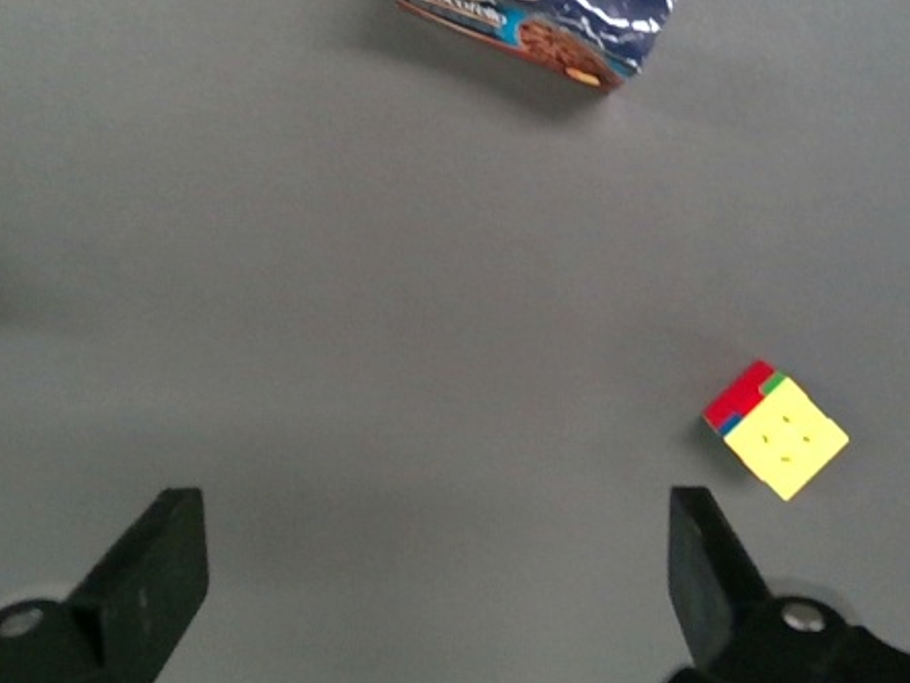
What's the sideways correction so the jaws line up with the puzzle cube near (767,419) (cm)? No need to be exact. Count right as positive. 19
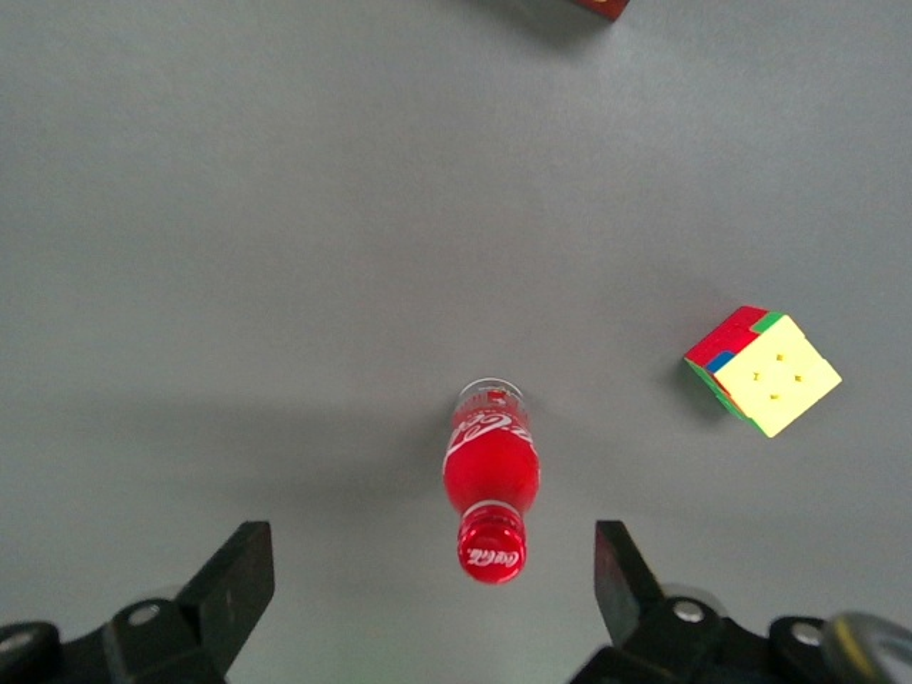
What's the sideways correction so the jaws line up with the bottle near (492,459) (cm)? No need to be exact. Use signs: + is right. 2
